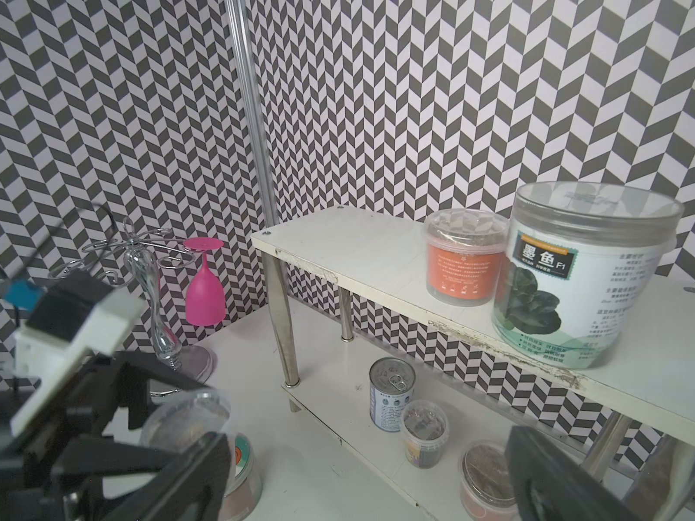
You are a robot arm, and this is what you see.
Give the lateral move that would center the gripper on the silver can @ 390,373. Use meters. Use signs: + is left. -0.058
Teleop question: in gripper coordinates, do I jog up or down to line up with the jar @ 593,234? up
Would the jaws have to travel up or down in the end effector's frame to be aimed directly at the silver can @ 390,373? down
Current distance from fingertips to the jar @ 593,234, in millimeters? 159
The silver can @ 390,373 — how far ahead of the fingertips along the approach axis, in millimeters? 284
